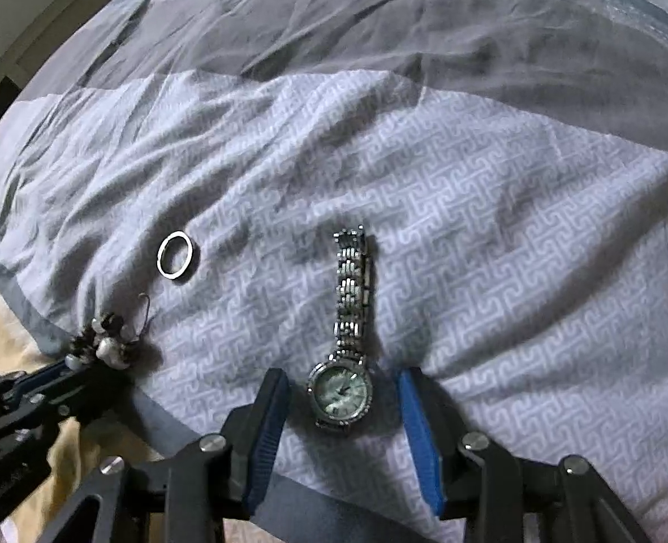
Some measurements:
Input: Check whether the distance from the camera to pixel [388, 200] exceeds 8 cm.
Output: Yes.
